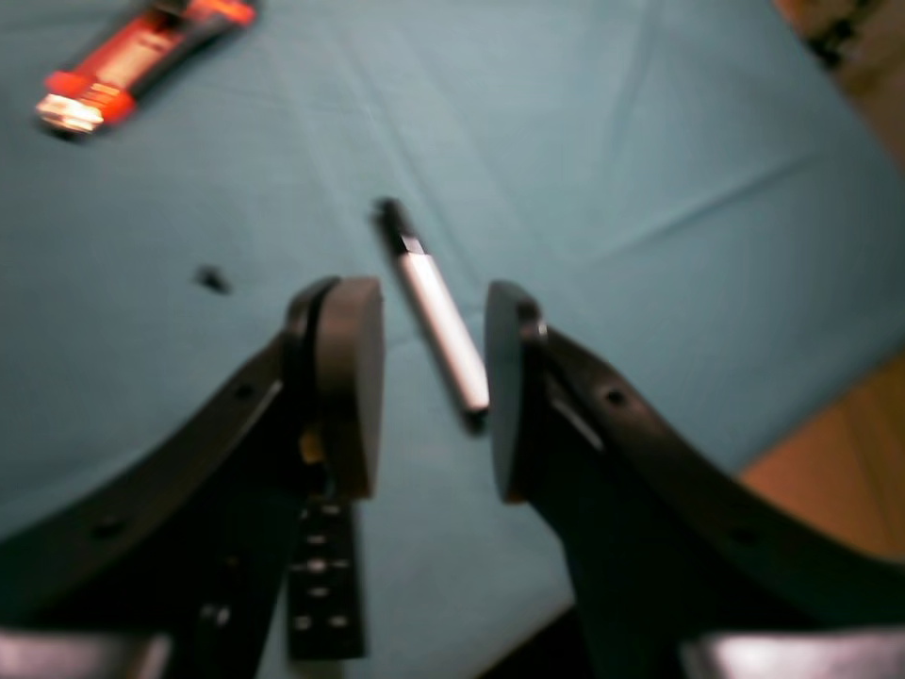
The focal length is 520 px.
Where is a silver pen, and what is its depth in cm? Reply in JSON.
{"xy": [437, 329], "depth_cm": 31.9}
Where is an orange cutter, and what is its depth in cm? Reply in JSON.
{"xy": [136, 58], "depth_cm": 31.0}
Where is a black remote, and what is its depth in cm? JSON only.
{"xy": [320, 586], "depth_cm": 23.5}
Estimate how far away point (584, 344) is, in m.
0.36
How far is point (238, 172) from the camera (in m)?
0.32
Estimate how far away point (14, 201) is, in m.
0.26
